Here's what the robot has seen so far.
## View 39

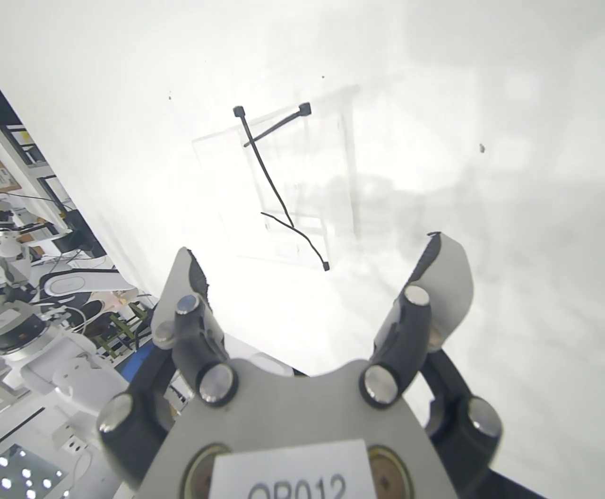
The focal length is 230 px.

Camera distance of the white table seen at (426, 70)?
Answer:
10.0 centimeters
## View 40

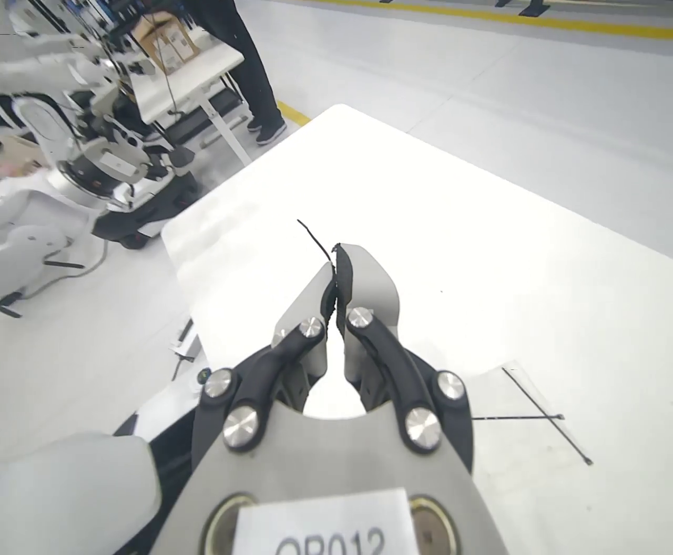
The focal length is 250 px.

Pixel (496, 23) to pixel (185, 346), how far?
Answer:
276.1 centimeters
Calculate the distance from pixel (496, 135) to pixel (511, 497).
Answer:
151.4 centimeters
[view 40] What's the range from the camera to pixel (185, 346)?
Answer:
110.4 centimeters
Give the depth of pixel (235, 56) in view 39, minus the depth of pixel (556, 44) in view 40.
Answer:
-124.6 centimeters
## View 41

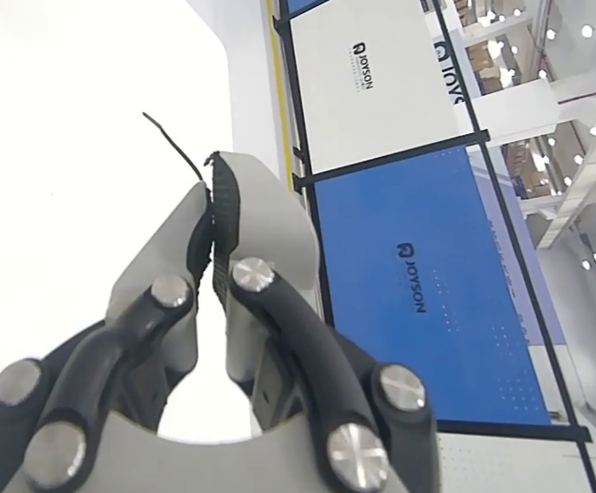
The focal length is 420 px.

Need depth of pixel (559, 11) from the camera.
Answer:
524.7 centimeters
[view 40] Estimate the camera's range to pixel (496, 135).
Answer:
125.0 centimeters
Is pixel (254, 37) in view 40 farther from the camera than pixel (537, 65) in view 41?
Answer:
no
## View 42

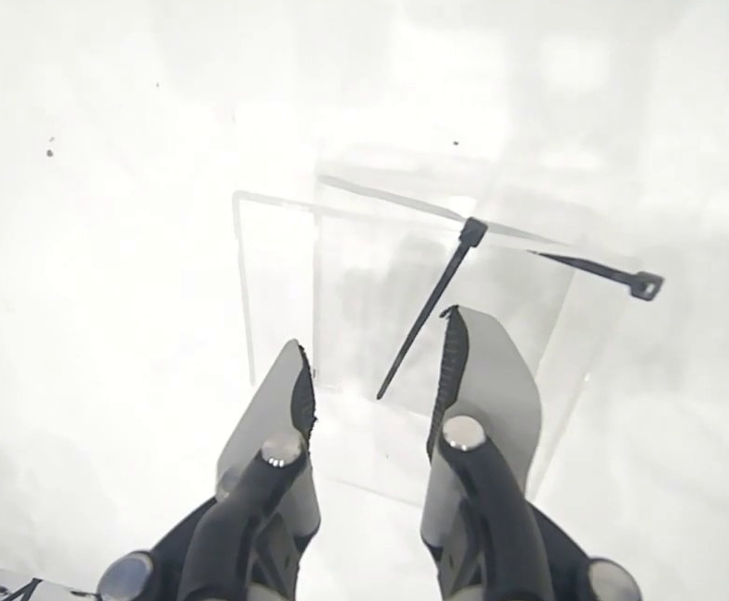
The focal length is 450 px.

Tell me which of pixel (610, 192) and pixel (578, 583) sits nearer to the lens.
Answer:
pixel (578, 583)
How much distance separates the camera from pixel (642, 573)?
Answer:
16.3 centimeters
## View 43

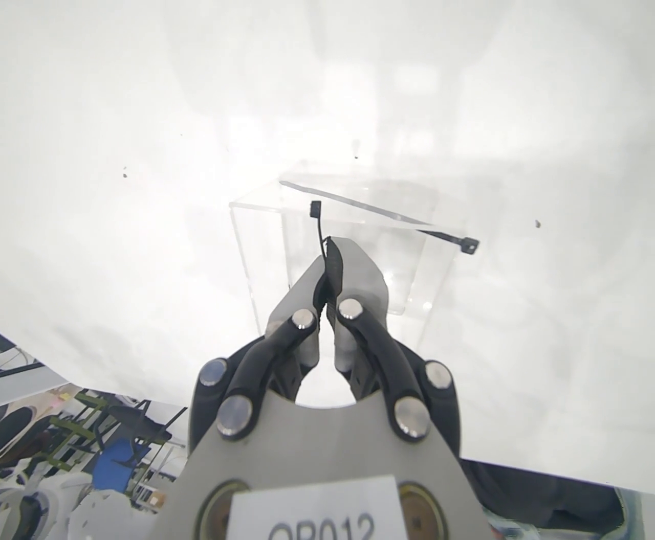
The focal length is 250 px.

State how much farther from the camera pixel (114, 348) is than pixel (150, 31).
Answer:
23.2 centimeters
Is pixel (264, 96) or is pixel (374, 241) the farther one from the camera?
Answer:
pixel (374, 241)
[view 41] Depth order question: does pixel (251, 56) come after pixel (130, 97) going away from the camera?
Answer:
yes
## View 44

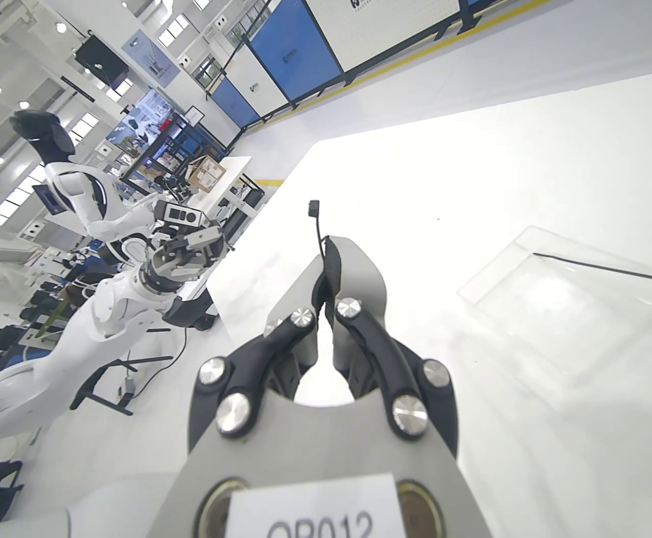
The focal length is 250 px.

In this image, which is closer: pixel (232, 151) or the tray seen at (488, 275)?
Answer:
the tray seen at (488, 275)
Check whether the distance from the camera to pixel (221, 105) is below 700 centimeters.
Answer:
yes
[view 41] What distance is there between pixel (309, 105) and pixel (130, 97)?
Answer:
249.4 centimeters
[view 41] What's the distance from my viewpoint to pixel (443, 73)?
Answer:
241.3 centimeters
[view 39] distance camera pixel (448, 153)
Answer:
11.0 centimeters
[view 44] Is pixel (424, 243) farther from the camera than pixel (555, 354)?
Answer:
yes
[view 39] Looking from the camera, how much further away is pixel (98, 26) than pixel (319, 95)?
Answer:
6.6 centimeters
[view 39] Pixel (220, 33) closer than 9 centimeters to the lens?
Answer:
no
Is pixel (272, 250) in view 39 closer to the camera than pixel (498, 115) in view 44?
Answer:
yes
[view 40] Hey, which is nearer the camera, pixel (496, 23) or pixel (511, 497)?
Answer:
pixel (511, 497)
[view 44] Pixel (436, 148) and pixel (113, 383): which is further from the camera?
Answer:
pixel (113, 383)
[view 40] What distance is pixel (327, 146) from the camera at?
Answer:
56.5 centimeters
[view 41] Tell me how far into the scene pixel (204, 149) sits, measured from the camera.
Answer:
51.4 centimeters
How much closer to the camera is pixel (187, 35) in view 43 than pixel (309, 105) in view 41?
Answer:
261.6 centimeters
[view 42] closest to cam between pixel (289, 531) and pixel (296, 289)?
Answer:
pixel (289, 531)
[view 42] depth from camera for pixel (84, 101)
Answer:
15.6 centimeters
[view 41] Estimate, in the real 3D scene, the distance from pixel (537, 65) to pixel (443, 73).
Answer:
434.9 centimeters
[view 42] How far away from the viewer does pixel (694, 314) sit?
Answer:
12.0 centimeters
